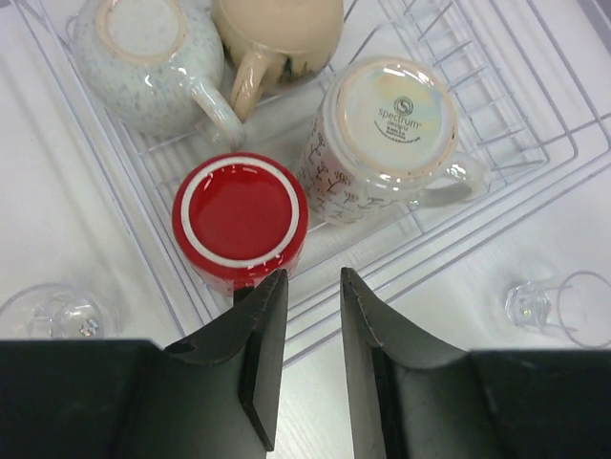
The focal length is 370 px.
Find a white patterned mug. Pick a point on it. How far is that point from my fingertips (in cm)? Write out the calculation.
Where the fingertips would meet: at (312, 278), depth ≈ 14.9 cm
White patterned mug: at (382, 144), depth ≈ 21.2 cm
Forward = object depth − fingertip depth = 21.2 − 14.9 = 6.3 cm
Right of the fingertips ≈ 4.0 cm
Down from the fingertips ≈ -6.8 cm
Total distance = √(forward² + right² + down²) = √(6.3² + 4.0² + (-6.8)²) = 10.1 cm
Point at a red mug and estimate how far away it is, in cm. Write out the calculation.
Pixel: (241, 222)
Edges: (180, 249), (301, 187)
Span in the image = √((301 − 180)² + (249 − 187)²) = 136 px
True span ≈ 8.1 cm
Distance = focal length × true span / span in the image = 370 × 8.1 / 136 = 22.0 cm
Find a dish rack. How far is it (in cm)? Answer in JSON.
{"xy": [497, 86], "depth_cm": 40.8}
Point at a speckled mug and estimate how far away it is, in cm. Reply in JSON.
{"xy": [149, 56], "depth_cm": 22.6}
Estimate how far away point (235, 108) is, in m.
0.27
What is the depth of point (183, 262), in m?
0.31
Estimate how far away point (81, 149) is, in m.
0.31
